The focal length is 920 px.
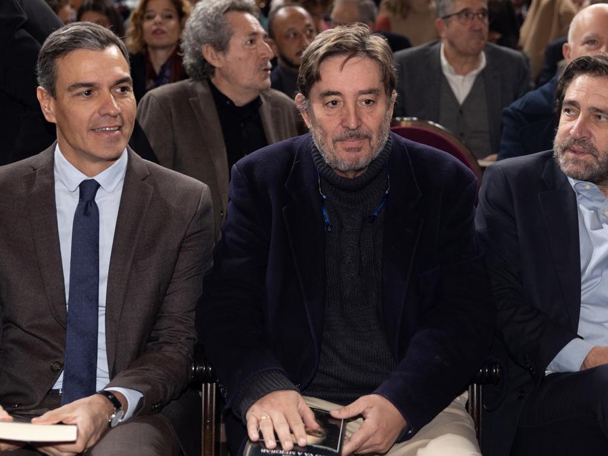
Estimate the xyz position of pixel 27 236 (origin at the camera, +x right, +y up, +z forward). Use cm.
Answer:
(-76, -2, 257)

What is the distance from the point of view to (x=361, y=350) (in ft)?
8.59

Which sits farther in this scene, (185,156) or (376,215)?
(185,156)

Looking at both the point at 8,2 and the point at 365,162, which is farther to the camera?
the point at 8,2

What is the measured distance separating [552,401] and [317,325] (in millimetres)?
717

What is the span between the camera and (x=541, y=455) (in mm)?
2606

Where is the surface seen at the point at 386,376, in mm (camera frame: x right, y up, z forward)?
(233, -422, 2607)

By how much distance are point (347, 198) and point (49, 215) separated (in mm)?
841

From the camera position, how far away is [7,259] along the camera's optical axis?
8.36ft

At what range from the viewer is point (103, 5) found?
6.73 metres

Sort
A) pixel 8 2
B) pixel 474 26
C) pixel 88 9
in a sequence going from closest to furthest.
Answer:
1. pixel 8 2
2. pixel 474 26
3. pixel 88 9

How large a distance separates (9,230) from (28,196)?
109mm

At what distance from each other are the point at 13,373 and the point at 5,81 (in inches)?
41.8

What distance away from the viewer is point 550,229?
2.83 metres

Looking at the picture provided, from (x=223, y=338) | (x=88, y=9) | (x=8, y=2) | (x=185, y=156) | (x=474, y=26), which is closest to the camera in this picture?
(x=223, y=338)

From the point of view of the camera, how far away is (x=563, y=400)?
101 inches

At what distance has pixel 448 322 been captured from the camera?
2.59 meters

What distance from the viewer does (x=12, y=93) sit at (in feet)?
10.2

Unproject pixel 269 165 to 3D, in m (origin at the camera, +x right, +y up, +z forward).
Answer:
(-0.10, 0.19, 2.74)

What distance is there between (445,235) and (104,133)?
102 cm

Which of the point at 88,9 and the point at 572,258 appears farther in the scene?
the point at 88,9

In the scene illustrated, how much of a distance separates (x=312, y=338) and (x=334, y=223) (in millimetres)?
342

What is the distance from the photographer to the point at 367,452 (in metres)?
2.39
